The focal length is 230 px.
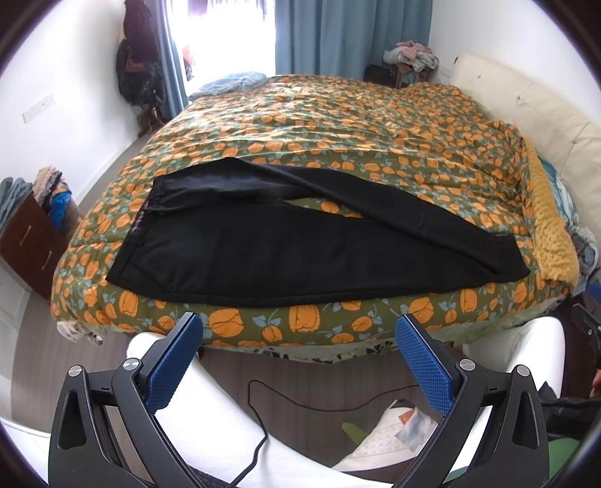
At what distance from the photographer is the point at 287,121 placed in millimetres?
910

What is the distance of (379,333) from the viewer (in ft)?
1.264

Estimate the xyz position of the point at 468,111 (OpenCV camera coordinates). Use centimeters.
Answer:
(111.8, -90.5, 101.5)

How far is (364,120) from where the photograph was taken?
0.989m

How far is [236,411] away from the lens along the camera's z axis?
28.1 centimetres

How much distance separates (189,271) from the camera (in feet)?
1.370

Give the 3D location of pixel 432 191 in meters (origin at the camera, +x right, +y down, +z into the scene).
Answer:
(0.425, -0.183, 0.639)

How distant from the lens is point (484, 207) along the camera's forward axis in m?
0.588

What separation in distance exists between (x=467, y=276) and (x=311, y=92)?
4.472 ft

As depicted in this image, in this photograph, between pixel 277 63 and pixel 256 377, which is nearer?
pixel 256 377

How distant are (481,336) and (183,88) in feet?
12.828

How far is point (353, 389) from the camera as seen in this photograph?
2.488ft

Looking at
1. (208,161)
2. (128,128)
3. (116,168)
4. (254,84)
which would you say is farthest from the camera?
(128,128)

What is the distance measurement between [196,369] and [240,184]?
17.46 inches

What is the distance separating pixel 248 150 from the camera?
71.4 cm

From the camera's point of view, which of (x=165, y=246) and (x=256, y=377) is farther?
(x=256, y=377)

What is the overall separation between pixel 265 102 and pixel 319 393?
1.420 meters
